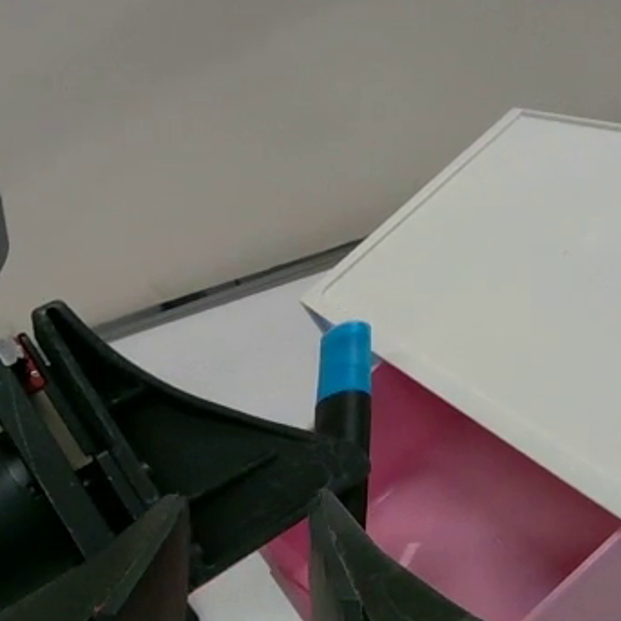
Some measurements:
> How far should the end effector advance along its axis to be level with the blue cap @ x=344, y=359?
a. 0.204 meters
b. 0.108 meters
b
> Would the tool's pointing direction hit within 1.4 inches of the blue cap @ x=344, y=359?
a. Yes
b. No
b
